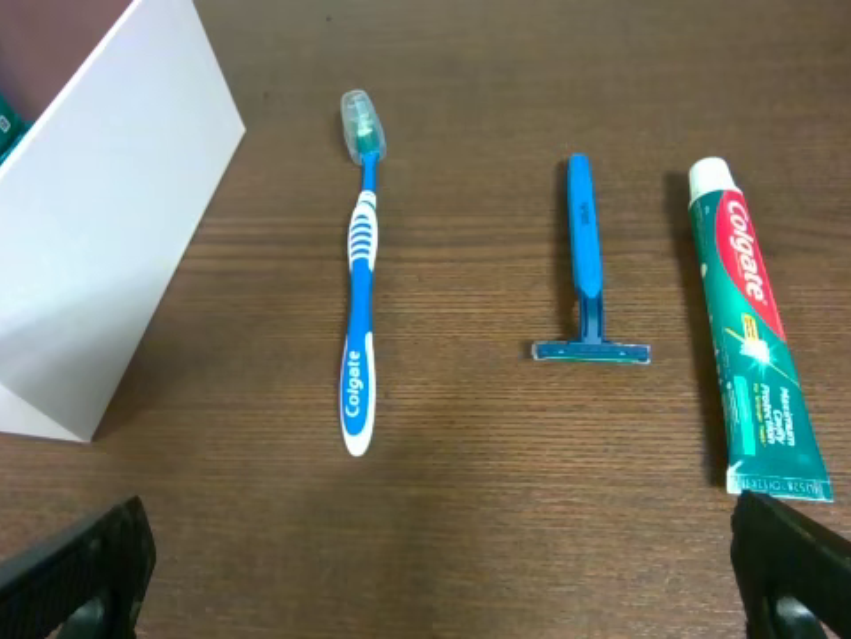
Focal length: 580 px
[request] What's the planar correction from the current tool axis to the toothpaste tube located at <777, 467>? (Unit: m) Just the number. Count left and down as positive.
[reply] [-0.11, 0.05]
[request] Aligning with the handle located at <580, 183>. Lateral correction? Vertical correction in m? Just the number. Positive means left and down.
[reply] [-0.07, -0.02]
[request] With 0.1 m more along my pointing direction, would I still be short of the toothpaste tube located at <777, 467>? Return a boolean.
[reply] false
